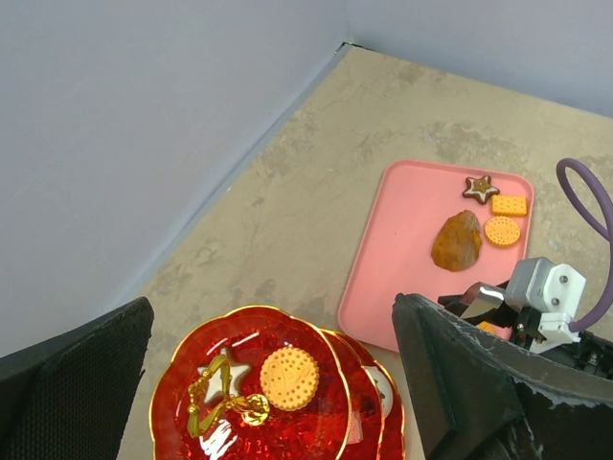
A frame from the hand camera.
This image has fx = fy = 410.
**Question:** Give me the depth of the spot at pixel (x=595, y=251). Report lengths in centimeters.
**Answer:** 55.0 cm

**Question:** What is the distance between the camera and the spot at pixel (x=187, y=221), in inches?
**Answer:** 28.6 in

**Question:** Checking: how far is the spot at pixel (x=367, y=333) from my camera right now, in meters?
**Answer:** 0.560 m

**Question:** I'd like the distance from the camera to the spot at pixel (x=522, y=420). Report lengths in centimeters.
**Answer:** 7.3 cm

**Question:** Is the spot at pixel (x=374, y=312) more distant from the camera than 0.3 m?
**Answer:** yes

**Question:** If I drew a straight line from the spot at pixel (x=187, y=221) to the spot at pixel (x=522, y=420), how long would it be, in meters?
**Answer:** 0.701 m

